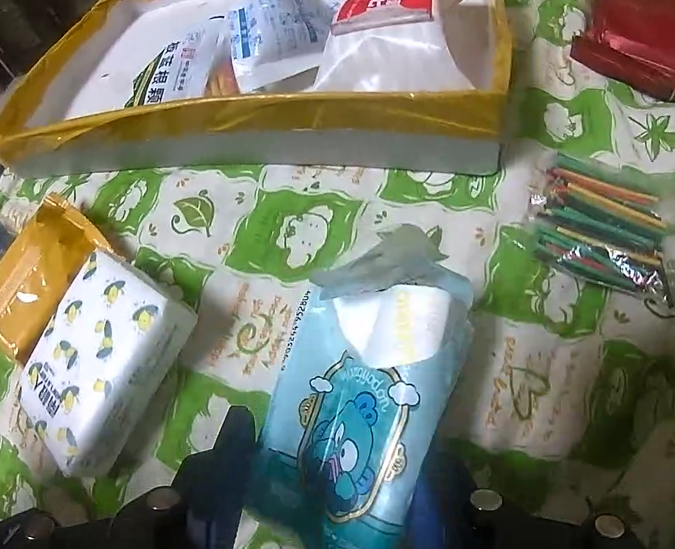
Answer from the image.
depth reading for the blue tissue pack near (361,418):
95 millimeters
depth reading for the gold-rimmed tray near (250,115):
146 millimeters
point (21,91) depth from viewpoint:
216 millimeters
camera-to-point (647,253) distance:
115 millimeters
measured distance the blue tissue pack near (361,418) to the gold-rimmed tray near (250,115):
111 millimeters
